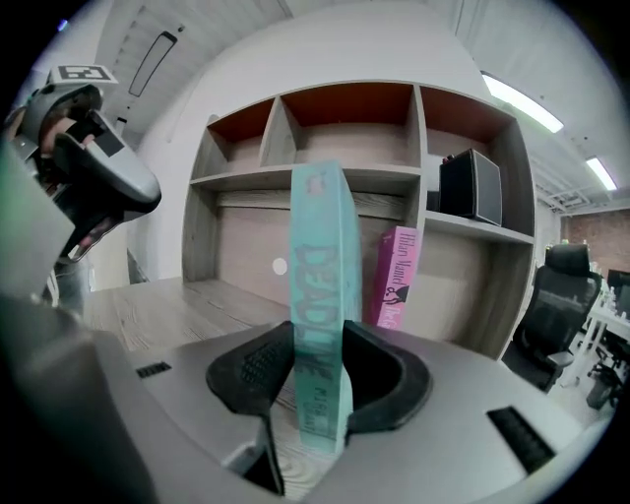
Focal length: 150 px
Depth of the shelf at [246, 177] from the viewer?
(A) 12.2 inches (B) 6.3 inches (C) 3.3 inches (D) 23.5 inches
(A)
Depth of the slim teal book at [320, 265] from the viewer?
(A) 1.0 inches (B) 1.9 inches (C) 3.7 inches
(C)
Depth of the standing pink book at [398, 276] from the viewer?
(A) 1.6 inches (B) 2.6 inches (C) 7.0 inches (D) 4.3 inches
(C)
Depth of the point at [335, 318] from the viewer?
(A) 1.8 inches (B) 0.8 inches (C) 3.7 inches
(C)
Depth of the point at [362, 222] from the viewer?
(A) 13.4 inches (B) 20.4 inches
(A)
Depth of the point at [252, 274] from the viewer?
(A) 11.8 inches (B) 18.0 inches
(B)
